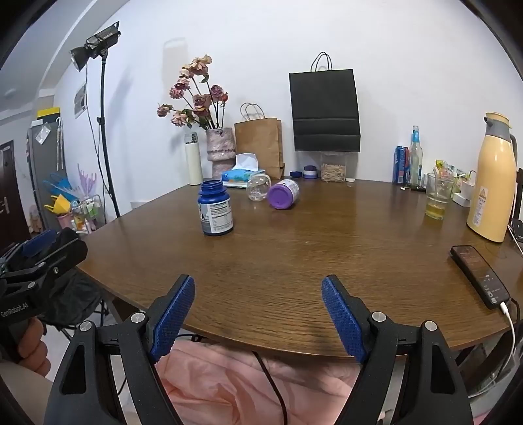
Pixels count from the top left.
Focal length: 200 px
(1) Report the vector from the camera to the purple-capped jar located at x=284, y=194 as three numbers in mm, with axes x right, y down, z forward.
Solution: (61, -65, 467)
(2) Locate the blue bottle in 3D relative to the camera. Output x, y, z in mm, where the axes are x right, y down, z forward.
Solution: (-78, -39, 356)
(3) Along the camera axes (x right, y down, z forward), how far is the white label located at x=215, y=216 from the camera in each direction? Give signed values in mm.
Solution: (-79, -10, 363)
